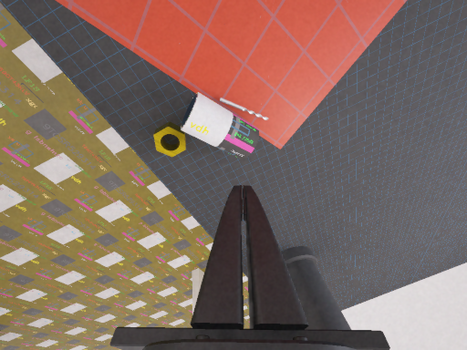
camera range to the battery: 5.7 in.
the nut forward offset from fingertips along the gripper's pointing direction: 1.6 in.
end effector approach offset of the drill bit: 2.4 in.
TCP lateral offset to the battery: 0.7 in to the left.
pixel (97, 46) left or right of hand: Left.
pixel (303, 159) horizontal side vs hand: Right.
